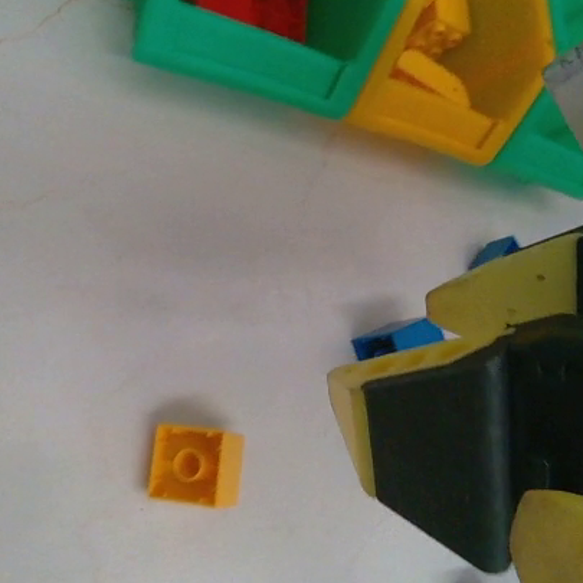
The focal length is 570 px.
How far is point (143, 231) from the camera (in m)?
0.266
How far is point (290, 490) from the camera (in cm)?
28.1
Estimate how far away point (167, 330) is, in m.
0.263
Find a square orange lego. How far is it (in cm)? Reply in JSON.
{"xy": [195, 459], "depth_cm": 24.1}
